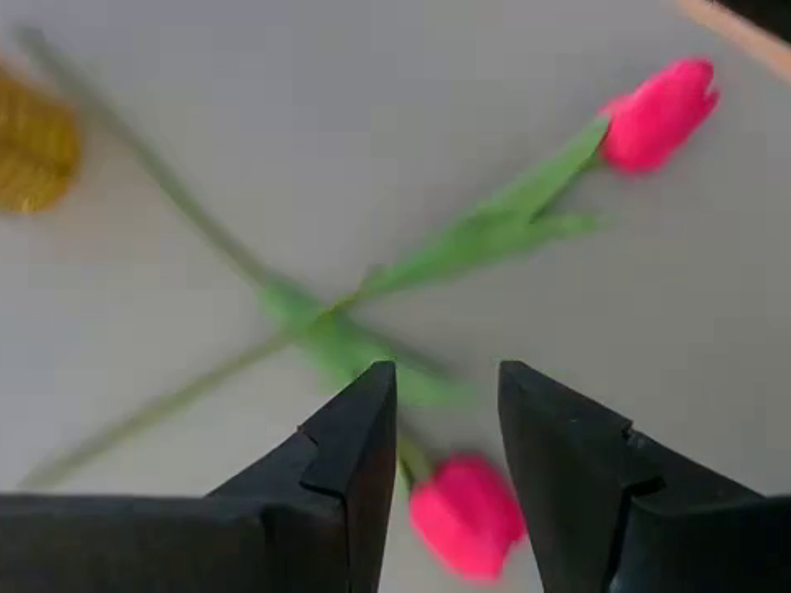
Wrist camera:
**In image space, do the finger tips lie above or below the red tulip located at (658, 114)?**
The finger tips appear below the red tulip located at (658, 114) in the image.

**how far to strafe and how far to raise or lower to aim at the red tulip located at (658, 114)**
Jog 8.3 cm to the right and 5.4 cm up.

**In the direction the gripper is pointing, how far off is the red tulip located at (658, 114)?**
Around 10.9 cm to go.

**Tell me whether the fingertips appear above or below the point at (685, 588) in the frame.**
In the frame, the fingertips are above the point at (685, 588).

